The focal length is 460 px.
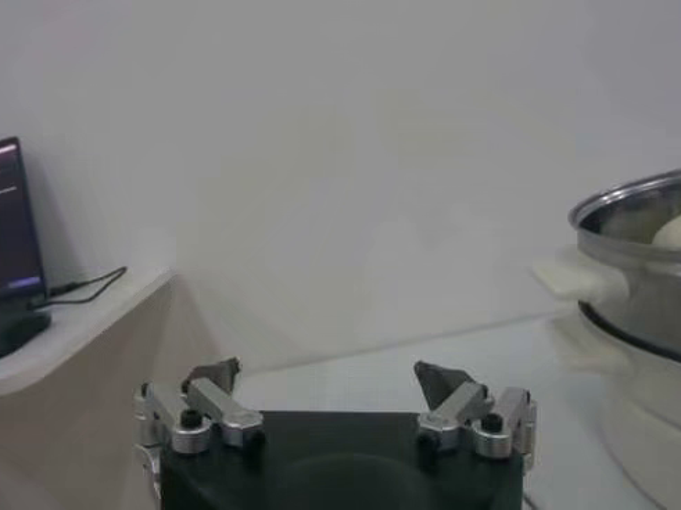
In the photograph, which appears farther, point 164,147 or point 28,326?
point 164,147

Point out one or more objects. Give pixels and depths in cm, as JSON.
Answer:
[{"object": "round shiny steel steamer", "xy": [678, 286], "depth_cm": 28.7}]

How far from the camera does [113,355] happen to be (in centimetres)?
76.1

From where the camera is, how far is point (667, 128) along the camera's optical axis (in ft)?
2.138

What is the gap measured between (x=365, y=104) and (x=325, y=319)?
0.332 meters

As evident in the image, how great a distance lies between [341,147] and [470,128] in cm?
18.5

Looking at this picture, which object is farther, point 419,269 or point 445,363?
point 419,269

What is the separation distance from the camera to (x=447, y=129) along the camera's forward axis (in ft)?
2.174

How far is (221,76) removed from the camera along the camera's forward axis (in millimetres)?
657

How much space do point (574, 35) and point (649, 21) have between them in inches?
3.66

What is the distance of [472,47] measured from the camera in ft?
2.092

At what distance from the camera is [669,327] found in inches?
11.83

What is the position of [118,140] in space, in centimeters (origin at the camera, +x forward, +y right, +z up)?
(68.3, -34.4, 17.7)

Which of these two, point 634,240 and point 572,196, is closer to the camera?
point 634,240

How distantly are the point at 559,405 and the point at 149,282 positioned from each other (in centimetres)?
54.9

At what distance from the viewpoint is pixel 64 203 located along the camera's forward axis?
2.319 ft

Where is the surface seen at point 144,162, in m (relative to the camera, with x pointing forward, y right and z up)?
(0.689, -0.304, 0.143)

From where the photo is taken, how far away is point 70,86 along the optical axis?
26.30 inches
